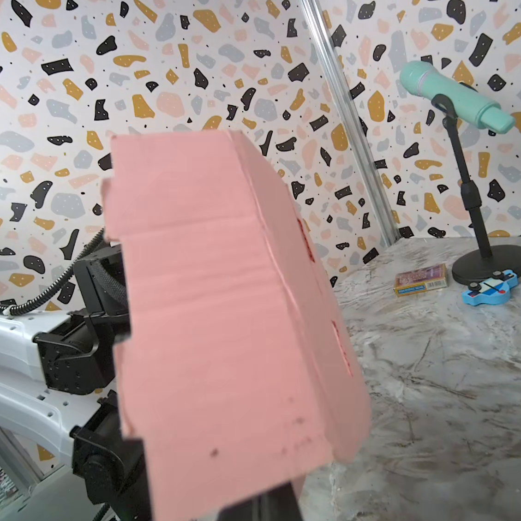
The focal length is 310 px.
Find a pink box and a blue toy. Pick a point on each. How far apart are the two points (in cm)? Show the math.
Pink box: at (245, 403), depth ≈ 6.7 cm
Blue toy: at (492, 291), depth ≈ 46.1 cm
Offset in the image plane ≈ 35.0 cm
Depth offset = 46.1 - 6.7 = 39.4 cm
Total distance = √(offset in the image plane² + depth offset²) = √(35.0² + 39.4²) = 52.7 cm
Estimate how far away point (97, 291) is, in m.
0.28
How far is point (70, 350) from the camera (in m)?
0.30
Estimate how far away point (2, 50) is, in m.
0.59
